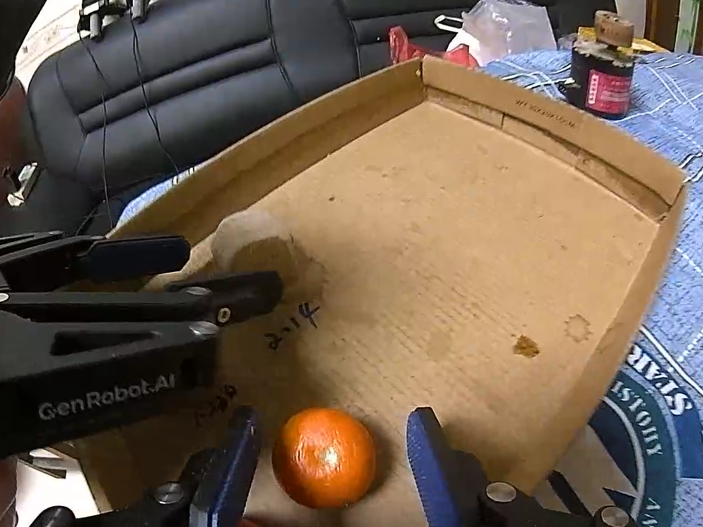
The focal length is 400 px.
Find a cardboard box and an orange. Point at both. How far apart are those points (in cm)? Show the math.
Cardboard box: pixel (485, 236), depth ≈ 18.7 cm
Orange: pixel (322, 451), depth ≈ 11.6 cm
Gap across the image ≈ 11.2 cm
Depth gap = 18.7 - 11.6 = 7.1 cm
Total distance = √(gap across the image² + depth gap²) = √(11.2² + 7.1²) = 13.3 cm
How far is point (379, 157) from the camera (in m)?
0.23
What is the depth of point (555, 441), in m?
0.11
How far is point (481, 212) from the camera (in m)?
0.20
